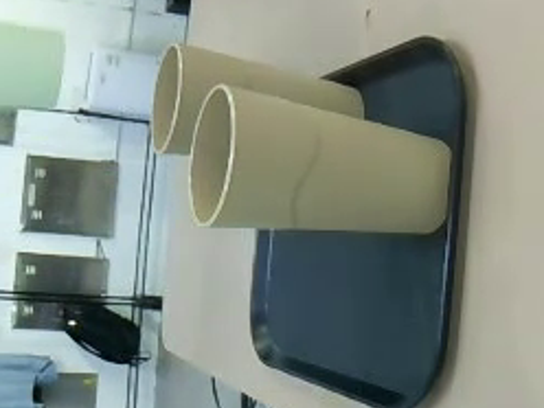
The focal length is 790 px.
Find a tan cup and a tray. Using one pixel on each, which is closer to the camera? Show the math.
Tan cup: at (275, 165), depth ≈ 44.4 cm
Tray: at (352, 308), depth ≈ 63.3 cm
Comparison: 44.4 < 63.3
Closer to the camera: tan cup
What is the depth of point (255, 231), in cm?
84.4
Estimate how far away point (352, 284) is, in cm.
63.6
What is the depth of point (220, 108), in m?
0.486
